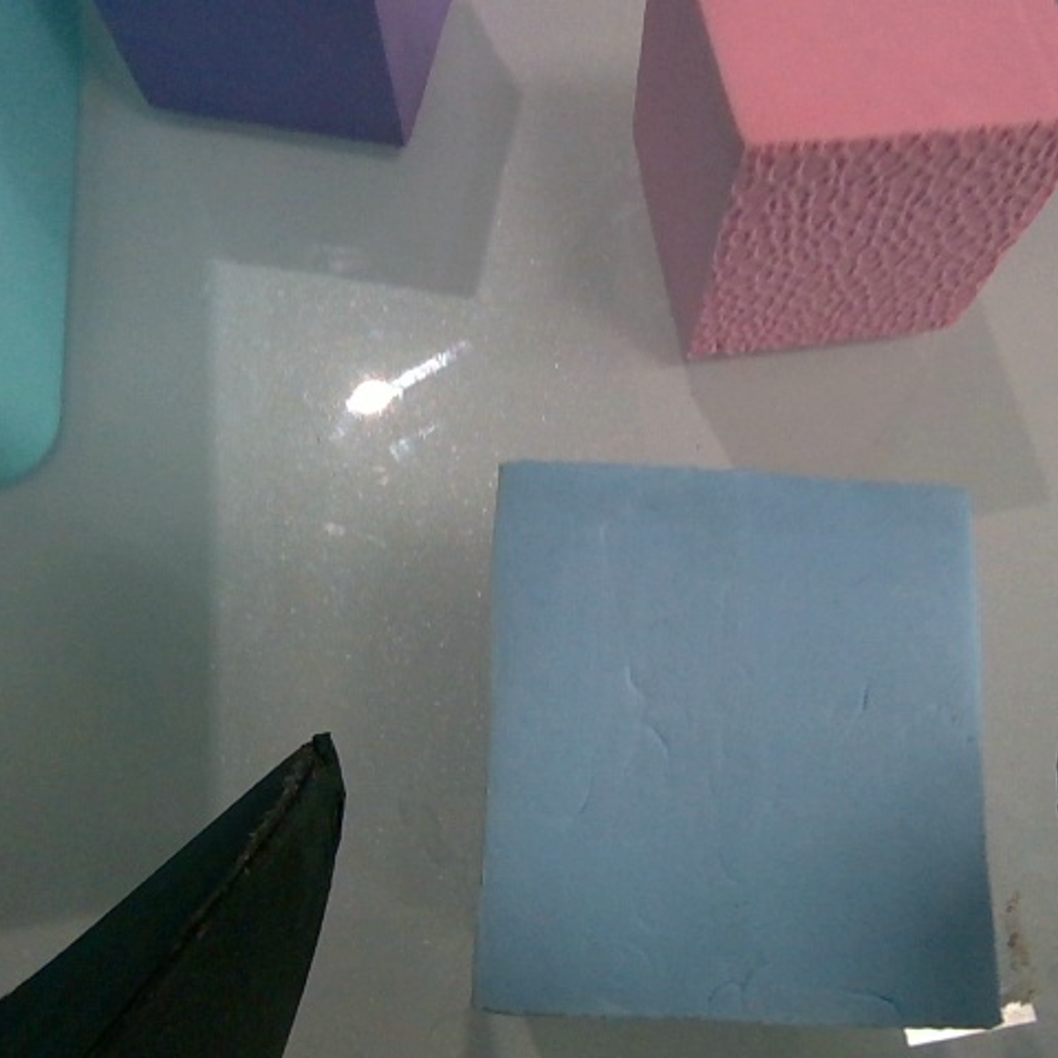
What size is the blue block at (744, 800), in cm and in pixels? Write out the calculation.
Actual span ≈ 5.8 cm
Endpoints: (735, 1018), (759, 474)
Span in the image = √((759 - 735)² + (1018 - 474)²) = 545 px
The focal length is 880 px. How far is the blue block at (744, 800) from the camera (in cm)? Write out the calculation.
Distance = focal length × actual span / span in the image = 880 × 5.8 / 545 = 9.4 cm
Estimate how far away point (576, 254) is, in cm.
19.2
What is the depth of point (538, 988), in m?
0.085
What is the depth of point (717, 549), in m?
0.102
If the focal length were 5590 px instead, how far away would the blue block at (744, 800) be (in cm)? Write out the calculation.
Distance = focal length × actual span / span in the image = 5590 × 5.8 / 545 = 59.5 cm
